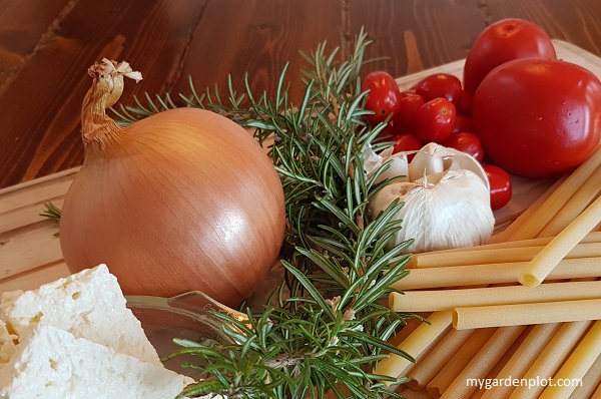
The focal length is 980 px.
Prompt: Out of the red tomato at pixel 504,48 and the yellow onion, which one is the farther away? Answer in a sentence.
Response: The red tomato is farther.

Prompt: Edge to edge, how wide is the yellow onion? Tell me briefly.
Response: Approximately 9.5 cm.

